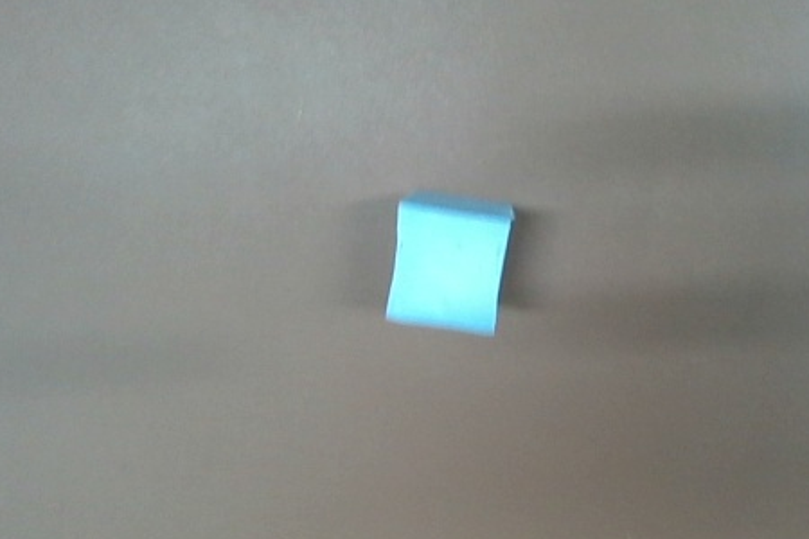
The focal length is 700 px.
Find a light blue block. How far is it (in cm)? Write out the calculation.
Pixel: (450, 238)
Opposite edges: (396, 255), (503, 270)
Apparent size = sqrt((503 - 396)**2 + (270 - 255)**2) = 108 px
Actual size ~ 5.5 cm
Distance from the camera = focal length * actual size / apparent size = 700 * 5.5 / 108 = 35.6 cm
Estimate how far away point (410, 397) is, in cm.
44.5
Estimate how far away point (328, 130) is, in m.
0.390
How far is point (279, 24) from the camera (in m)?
0.372
